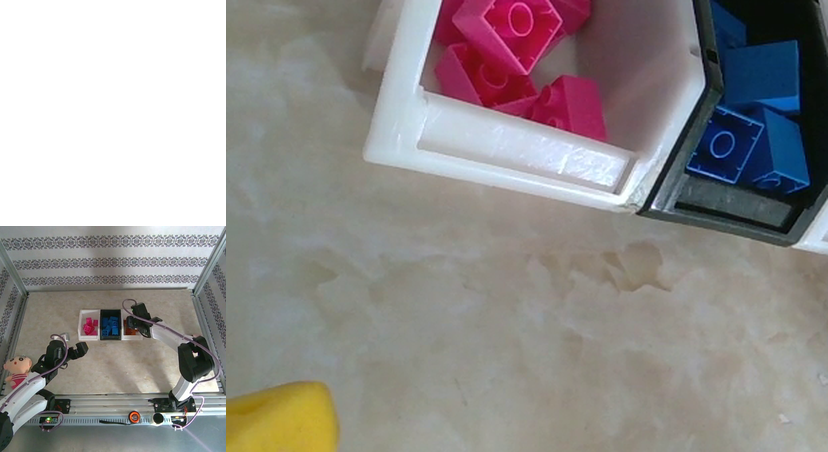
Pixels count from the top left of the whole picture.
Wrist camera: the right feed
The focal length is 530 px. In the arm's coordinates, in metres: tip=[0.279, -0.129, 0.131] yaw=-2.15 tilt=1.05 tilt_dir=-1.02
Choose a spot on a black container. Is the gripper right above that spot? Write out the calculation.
Black container: pixel (736, 207)
Going straight down, the gripper lands at: (389, 438)
Offset right in the image ≈ 0.147 m
Offset up in the image ≈ 0.117 m
Image right, in the arm's axes = (cos(yaw), sin(yaw)) = (cos(-2.15), sin(-2.15)) = (-0.547, -0.837)
Image up, in the arm's axes = (-sin(yaw), cos(yaw)) = (0.837, -0.547)
Move = offset right × image right + offset up × image up = 0.147 × (-0.547, -0.837) + 0.117 × (0.837, -0.547) = (0.018, -0.187) m
New position = tip + move = (0.279, -0.129) + (0.018, -0.187) = (0.297, -0.316) m
Length of the move = √(0.018² + (-0.187)²) = 0.188 m
Lined up (within 0.02 m)? 0.188 ≥ 0.02, so no
